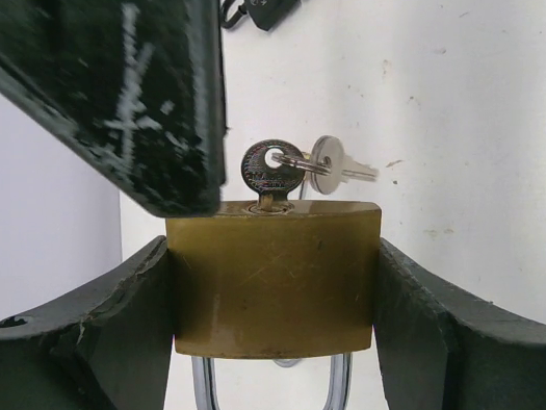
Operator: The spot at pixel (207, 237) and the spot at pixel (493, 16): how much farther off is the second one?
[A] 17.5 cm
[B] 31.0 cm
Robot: A
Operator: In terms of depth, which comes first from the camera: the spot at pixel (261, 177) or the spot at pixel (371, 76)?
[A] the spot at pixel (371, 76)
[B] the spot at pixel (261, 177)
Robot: B
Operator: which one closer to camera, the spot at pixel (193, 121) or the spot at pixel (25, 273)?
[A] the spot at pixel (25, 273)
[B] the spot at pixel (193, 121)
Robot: B
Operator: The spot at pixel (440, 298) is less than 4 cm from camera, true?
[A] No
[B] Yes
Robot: A
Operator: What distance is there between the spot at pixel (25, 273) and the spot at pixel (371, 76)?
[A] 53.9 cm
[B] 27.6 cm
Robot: A
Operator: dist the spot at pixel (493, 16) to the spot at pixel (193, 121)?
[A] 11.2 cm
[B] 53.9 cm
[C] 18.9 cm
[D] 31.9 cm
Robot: D
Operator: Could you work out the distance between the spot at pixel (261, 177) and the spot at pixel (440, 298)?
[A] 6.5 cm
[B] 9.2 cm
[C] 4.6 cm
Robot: A
